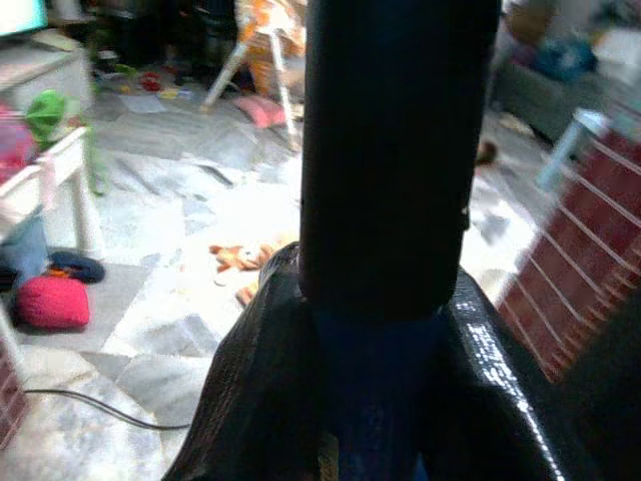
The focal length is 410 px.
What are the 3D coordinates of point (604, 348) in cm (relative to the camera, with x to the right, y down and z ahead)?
(37.0, 14.8, 53.0)

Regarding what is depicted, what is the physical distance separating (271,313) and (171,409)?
0.939 meters

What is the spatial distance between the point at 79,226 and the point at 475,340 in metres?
1.228

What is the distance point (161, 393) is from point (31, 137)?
0.597m

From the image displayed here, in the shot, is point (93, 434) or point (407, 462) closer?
point (407, 462)

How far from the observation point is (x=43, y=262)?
1.071 meters

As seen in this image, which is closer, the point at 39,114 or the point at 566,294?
the point at 566,294

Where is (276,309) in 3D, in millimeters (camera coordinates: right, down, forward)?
(-7, 11, 63)

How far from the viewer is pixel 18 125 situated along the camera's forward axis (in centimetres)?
78.8

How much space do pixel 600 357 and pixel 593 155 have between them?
271 mm

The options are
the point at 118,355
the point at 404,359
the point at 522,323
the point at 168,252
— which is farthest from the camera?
the point at 168,252

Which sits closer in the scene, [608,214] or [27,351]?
[608,214]

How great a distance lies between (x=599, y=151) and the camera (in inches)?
21.57

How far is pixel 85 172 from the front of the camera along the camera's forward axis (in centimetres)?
102.1

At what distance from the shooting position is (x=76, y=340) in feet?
3.147

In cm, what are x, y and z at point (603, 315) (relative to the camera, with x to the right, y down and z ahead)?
(35.4, 10.1, 51.0)

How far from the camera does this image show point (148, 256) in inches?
48.65

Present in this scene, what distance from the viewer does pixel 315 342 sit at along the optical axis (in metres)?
0.061

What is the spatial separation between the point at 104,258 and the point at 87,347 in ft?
1.070

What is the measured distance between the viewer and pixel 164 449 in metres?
0.806

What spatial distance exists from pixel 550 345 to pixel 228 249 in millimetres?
964

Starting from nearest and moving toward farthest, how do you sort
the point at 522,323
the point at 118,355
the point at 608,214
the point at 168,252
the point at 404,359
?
the point at 404,359 < the point at 608,214 < the point at 522,323 < the point at 118,355 < the point at 168,252

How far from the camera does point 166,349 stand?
98.4 cm
